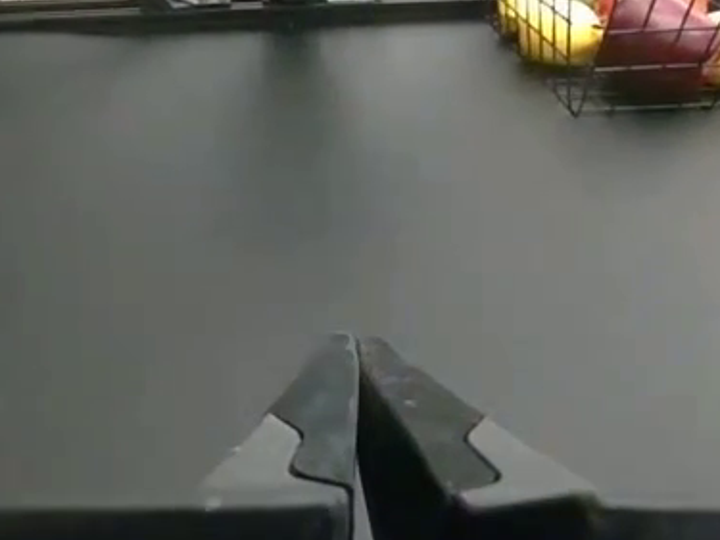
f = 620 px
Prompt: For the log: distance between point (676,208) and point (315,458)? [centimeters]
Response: about 37.0 centimeters

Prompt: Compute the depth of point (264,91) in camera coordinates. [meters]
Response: about 0.497 meters

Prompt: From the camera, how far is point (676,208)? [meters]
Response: about 0.378 meters

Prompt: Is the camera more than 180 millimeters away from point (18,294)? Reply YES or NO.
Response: YES

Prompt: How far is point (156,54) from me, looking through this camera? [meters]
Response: about 0.562 meters

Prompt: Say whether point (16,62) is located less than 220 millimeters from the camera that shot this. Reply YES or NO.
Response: NO

